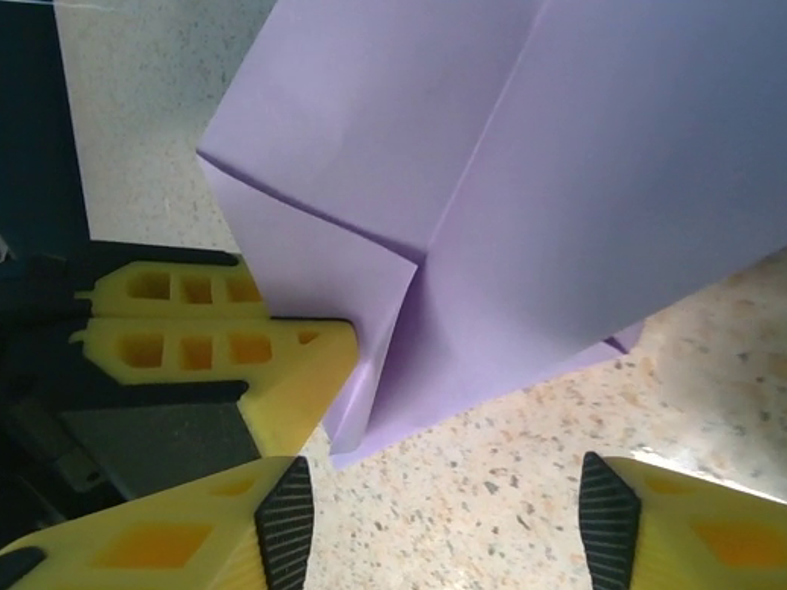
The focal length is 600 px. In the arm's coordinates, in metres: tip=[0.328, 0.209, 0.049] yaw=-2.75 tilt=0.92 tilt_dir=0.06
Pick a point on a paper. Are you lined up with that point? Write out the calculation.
Paper: at (515, 120)
Where the gripper would land if lowered straight down: (608, 412)
Gap right in the image: about -0.024 m
Gap up in the image: about 0.057 m
Image right, in the arm's axes = (cos(yaw), sin(yaw)) = (cos(-2.75), sin(-2.75)) = (-0.924, -0.382)
Image up, in the arm's axes = (-sin(yaw), cos(yaw)) = (0.382, -0.924)
Move = gap right * image right + gap up * image up = -0.024 * (-0.924, -0.382) + 0.057 * (0.382, -0.924) = (0.044, -0.044) m
New position = tip + move = (0.328, 0.209) + (0.044, -0.044) = (0.372, 0.165) m
Distance to move = sqrt(0.044^2 + (-0.044)^2) = 0.062 m
Lined up (within 0.02 m)? 0.062 >= 0.02, so no
